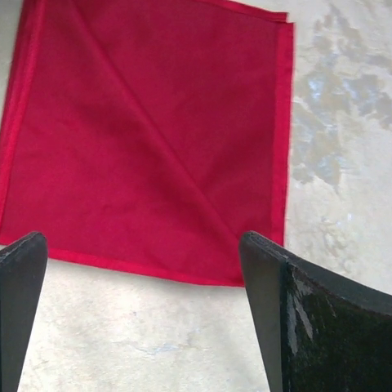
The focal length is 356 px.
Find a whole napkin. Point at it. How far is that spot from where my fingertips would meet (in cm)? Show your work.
Where the fingertips would meet: pixel (142, 238), depth ≈ 15.0 cm
Whole napkin: pixel (145, 138), depth ≈ 29.0 cm
Forward = object depth − fingertip depth = 29.0 − 15.0 = 14.0 cm
Right of the fingertips ≈ 0.0 cm
Down from the fingertips ≈ -6.7 cm
Straight-line distance = √(forward² + right² + down²) = √(14.0² + 0.0² + (-6.7)²) = 15.5 cm
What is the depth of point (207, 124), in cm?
30.0
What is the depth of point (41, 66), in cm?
28.5
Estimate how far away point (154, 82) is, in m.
0.297
